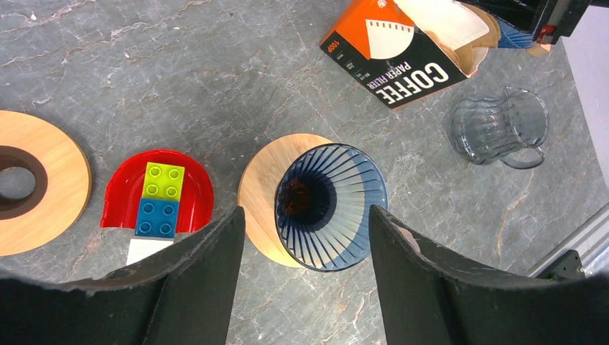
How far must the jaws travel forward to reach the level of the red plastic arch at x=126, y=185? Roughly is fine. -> 9 centimeters
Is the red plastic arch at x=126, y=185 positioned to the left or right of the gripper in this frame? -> left
